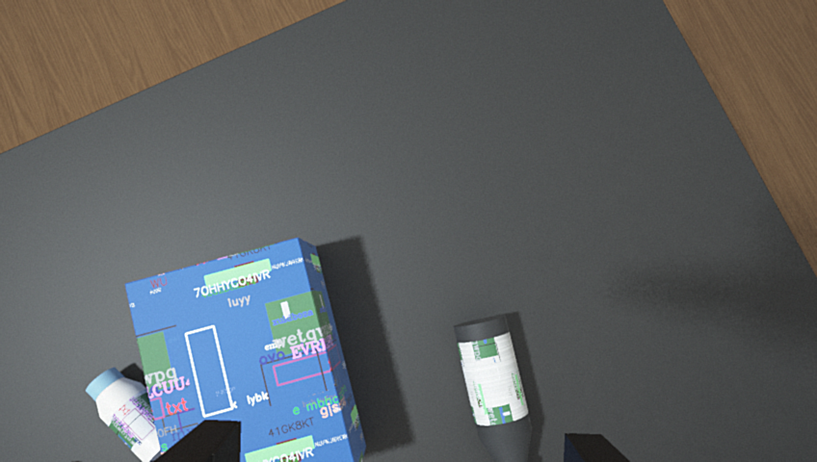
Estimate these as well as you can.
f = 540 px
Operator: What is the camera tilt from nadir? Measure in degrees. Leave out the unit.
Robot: 6
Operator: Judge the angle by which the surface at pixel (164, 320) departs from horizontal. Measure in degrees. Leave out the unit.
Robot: 0
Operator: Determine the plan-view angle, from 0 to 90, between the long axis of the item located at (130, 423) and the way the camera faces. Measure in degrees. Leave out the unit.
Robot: 49
